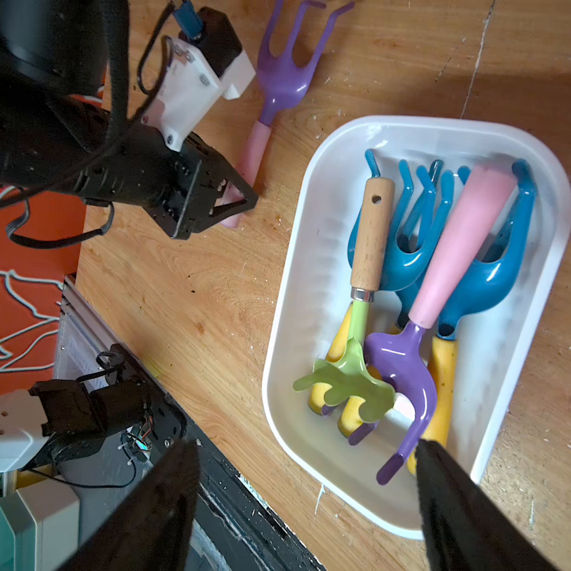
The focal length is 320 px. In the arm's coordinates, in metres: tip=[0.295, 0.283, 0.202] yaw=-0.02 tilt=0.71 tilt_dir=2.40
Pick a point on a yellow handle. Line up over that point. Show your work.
Yellow handle: pixel (444, 349)
Where the gripper would land: (434, 352)
Offset right in the picture: about 0.007 m
Offset up in the picture: about 0.003 m
Picture right, in the arm's axes = (cos(yaw), sin(yaw)) = (cos(-0.02), sin(-0.02)) = (1.000, -0.020)
Picture up, in the arm's axes = (-sin(yaw), cos(yaw)) = (0.020, 1.000)
Move = offset right * picture right + offset up * picture up = 0.007 * (1.000, -0.020) + 0.003 * (0.020, 1.000) = (0.007, 0.003) m
New position = tip + move = (0.295, 0.283) + (0.007, 0.003) = (0.302, 0.286) m
Distance to move = sqrt(0.007^2 + 0.003^2) = 0.008 m
Lined up before moving (within 0.02 m)? 0.008 < 0.02, so yes
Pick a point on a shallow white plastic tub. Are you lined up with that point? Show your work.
Shallow white plastic tub: pixel (419, 139)
Where the gripper would land: (434, 352)
Offset right in the picture: about -0.006 m
Offset up in the picture: about 0.133 m
Picture right, in the arm's axes = (cos(yaw), sin(yaw)) = (cos(-0.02), sin(-0.02)) = (1.000, -0.020)
Picture up, in the arm's axes = (-sin(yaw), cos(yaw)) = (0.020, 1.000)
Move = offset right * picture right + offset up * picture up = -0.006 * (1.000, -0.020) + 0.133 * (0.020, 1.000) = (-0.003, 0.133) m
New position = tip + move = (0.295, 0.283) + (-0.003, 0.133) = (0.292, 0.416) m
Distance to move = sqrt((-0.003)^2 + 0.133^2) = 0.133 m
Lined up (within 0.02 m)? 0.133 >= 0.02, so no
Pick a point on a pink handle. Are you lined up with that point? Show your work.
Pink handle: pixel (489, 187)
Where the gripper would land: (434, 352)
Offset right in the picture: about 0.035 m
Offset up in the picture: about 0.100 m
Picture right, in the arm's axes = (cos(yaw), sin(yaw)) = (cos(-0.02), sin(-0.02)) = (1.000, -0.020)
Picture up, in the arm's axes = (-sin(yaw), cos(yaw)) = (0.020, 1.000)
Move = offset right * picture right + offset up * picture up = 0.035 * (1.000, -0.020) + 0.100 * (0.020, 1.000) = (0.037, 0.099) m
New position = tip + move = (0.295, 0.283) + (0.037, 0.099) = (0.332, 0.382) m
Distance to move = sqrt(0.037^2 + 0.099^2) = 0.106 m
Lined up (within 0.02 m)? 0.106 >= 0.02, so no
